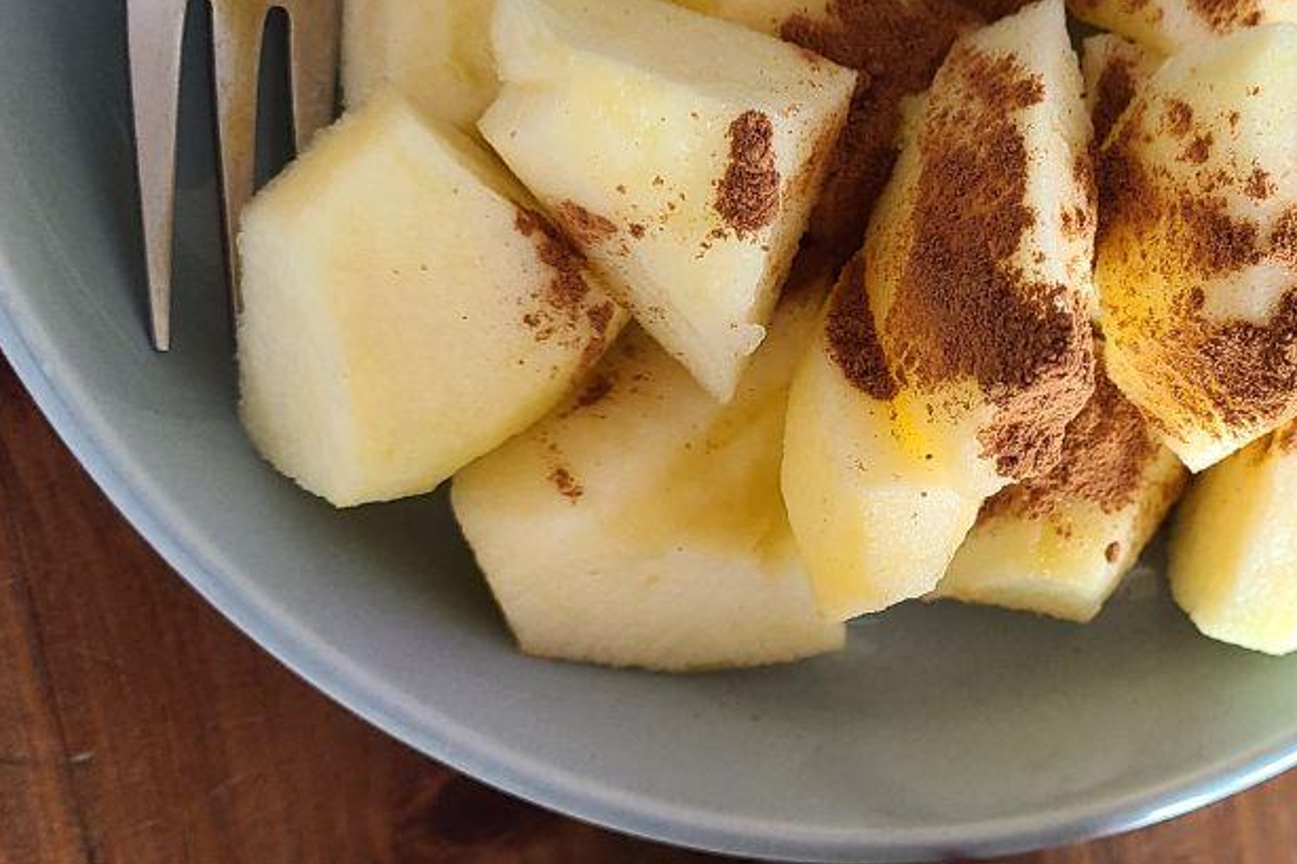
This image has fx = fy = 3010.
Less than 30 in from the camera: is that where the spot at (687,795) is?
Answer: yes
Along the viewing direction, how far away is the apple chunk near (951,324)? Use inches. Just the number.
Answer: 11.4
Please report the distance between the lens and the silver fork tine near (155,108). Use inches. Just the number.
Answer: 11.7
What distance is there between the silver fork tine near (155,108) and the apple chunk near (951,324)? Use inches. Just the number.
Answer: 3.2
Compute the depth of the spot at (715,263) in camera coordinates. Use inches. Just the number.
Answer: 11.6
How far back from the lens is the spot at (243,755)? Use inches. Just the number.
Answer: 12.6
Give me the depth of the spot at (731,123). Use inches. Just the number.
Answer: 11.5
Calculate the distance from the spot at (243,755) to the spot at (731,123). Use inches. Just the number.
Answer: 3.5
